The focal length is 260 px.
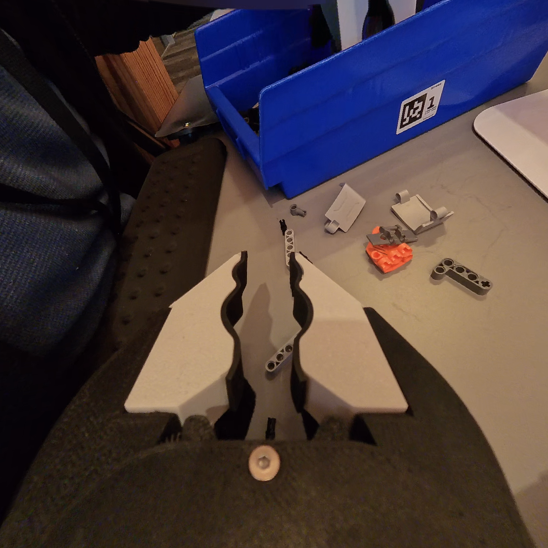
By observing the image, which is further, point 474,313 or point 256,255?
point 256,255

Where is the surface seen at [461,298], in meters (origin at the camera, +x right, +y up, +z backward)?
(0.121, -0.016, -0.174)

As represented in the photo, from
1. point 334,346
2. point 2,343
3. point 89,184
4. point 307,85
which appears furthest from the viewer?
point 89,184

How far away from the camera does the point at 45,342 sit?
0.552ft

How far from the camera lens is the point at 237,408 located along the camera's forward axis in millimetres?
165

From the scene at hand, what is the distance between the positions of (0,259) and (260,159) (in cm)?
17.9

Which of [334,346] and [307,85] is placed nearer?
[334,346]

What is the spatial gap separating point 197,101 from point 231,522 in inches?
18.84

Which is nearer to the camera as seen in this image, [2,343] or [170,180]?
[2,343]

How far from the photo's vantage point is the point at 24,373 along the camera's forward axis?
0.154 meters

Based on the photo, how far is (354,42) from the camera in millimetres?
228

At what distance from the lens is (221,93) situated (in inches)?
12.33

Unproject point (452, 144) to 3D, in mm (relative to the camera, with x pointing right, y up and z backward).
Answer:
(163, 119, -251)

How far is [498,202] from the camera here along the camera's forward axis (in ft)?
0.675

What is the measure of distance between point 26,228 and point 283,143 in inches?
7.21

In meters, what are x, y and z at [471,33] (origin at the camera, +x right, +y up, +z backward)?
(0.145, 0.176, -0.202)

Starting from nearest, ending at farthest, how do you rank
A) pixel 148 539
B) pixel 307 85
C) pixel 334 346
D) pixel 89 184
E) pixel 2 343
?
pixel 148 539 < pixel 334 346 < pixel 2 343 < pixel 307 85 < pixel 89 184

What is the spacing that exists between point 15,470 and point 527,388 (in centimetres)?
28.6

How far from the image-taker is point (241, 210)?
0.896 ft

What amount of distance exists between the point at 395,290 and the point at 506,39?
0.734ft

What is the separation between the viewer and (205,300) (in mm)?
96

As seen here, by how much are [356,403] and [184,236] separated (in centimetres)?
21.6

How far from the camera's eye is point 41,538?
0.041 meters
